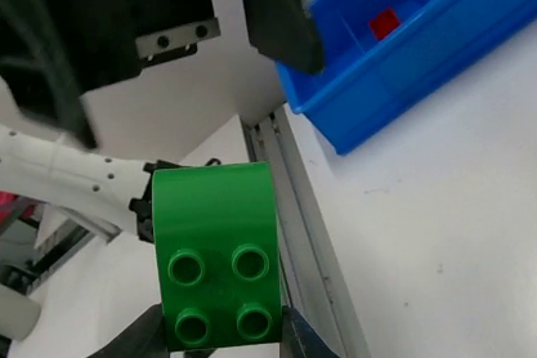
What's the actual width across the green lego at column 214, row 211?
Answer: around 3.1 cm
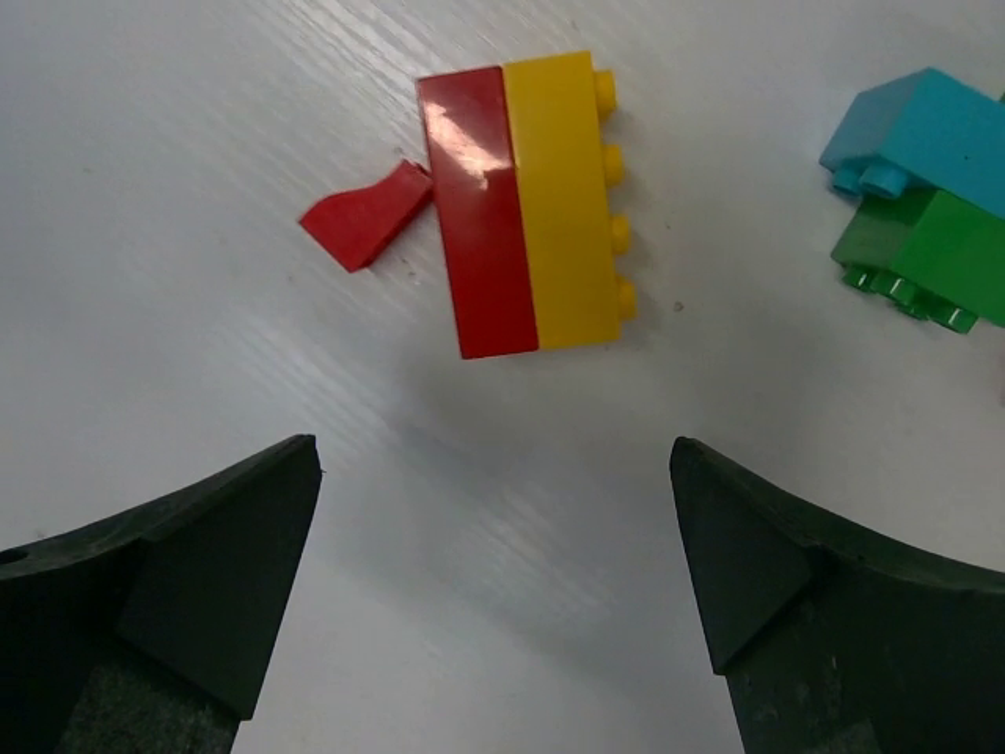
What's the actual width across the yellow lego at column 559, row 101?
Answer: around 1.9 cm
